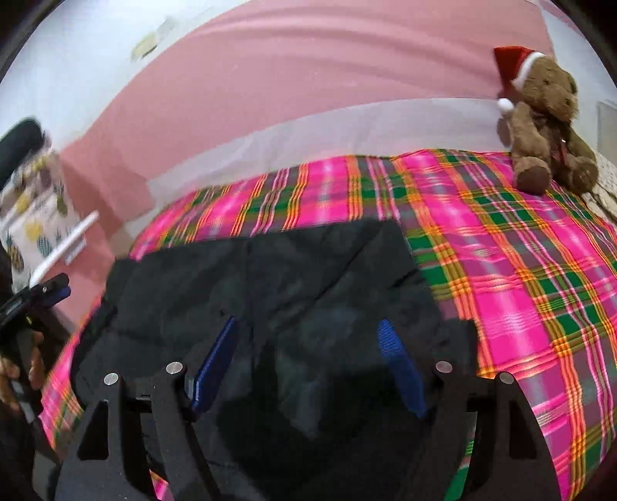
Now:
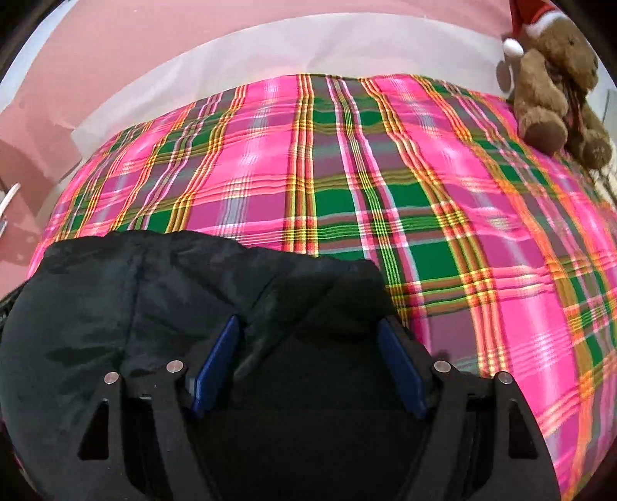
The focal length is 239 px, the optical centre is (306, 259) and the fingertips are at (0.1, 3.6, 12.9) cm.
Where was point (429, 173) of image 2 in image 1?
[435, 228]
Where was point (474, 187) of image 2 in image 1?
[466, 233]
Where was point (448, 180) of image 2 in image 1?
[447, 231]
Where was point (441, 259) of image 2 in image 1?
[437, 275]
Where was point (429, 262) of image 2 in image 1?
[429, 277]
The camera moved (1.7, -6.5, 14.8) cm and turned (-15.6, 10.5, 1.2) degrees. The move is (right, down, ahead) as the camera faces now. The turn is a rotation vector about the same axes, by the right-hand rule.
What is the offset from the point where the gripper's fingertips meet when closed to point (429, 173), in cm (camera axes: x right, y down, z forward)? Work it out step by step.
Same point in image 1: (435, 228)
Lens distortion: too large to triangulate
Depth ≈ 23.0 cm
Right of the camera ≈ 13.9 cm
Down from the camera ≈ -9.7 cm
Offset = (right, down, depth) - fingertips = (13.9, -9.7, 23.0) - (0.1, 3.6, 12.9) = (13.8, -13.3, 10.1) cm
Between the fingers? no
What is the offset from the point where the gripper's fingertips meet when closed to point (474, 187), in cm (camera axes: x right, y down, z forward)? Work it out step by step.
Same point in image 1: (466, 233)
Lens distortion: large, but it has little effect on this depth
With the camera's turn undone = (466, 233) rotated by (15.6, -10.5, -1.2) degrees = (416, 167)
Disparity in x = 416 - 474 = -58 px
Pixels from centre = 416 - 306 = 110 px
Depth = (focal length * move right - pixels from centre * move ahead) / disparity = (239 * 1.7 - 110 * 14.8) / (-58) = (406.3 - 1628) / (-58) = -1221.7 / (-58) = 21.1 cm
Right of the camera ≈ 19.1 cm
Down from the camera ≈ -8.1 cm
Offset = (right, down, depth) - fingertips = (19.1, -8.1, 21.1) - (0.1, 3.6, 12.9) = (19.0, -11.7, 8.2) cm
Between the fingers? no
